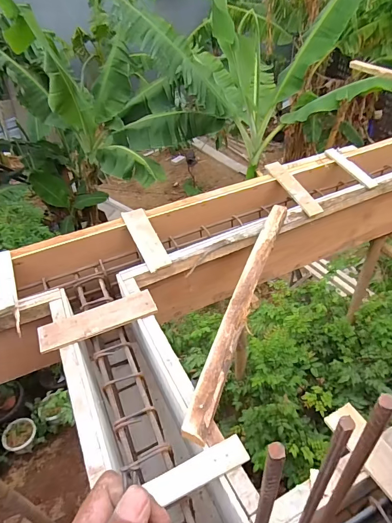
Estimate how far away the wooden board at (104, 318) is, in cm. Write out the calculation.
Opposite edges: (38, 342), (153, 301)
Actual size ≈ 36.4 cm
Apparent size = √((153 - 38)² + (342 - 301)²) = 122 px
Focal length ≈ 360 px
Distance = focal length · actual size / apparent size = 360 · 36.4 / 122 = 107.4 cm
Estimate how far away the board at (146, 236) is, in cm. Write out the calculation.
Opposite edges: (131, 210), (161, 268)
Actual size ≈ 23.9 cm
Apparent size = √((161 - 131)² + (268 - 210)²) = 65 px
Distance = focal length · actual size / apparent size = 360 · 23.9 / 65 = 132.4 cm
